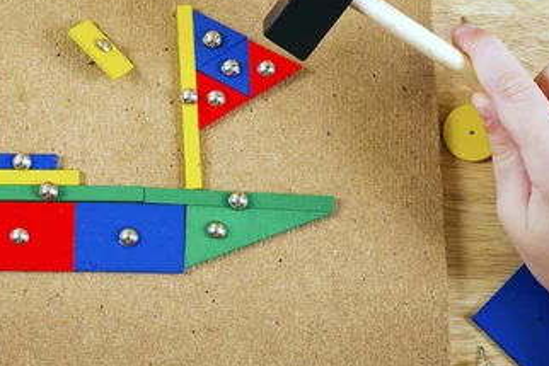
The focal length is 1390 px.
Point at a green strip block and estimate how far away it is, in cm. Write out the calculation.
Location: (253, 200)
Opposite edges: (145, 194), (333, 205)
Span in the image = sqrt((333 - 145)^2 + (205 - 194)^2) = 188 px
Physical span: about 7.3 cm
Distance = focal length * physical span / span in the image = 1390 * 7.3 / 188 = 54.0 cm
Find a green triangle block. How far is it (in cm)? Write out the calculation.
Location: (237, 228)
Opposite edges: (184, 239), (331, 210)
Span in the image = sqrt((331 - 184)^2 + (239 - 210)^2) = 150 px
Physical span: about 5.8 cm
Distance = focal length * physical span / span in the image = 1390 * 5.8 / 150 = 53.7 cm
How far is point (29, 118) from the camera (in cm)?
54.2
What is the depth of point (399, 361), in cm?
53.7
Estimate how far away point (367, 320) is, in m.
0.54
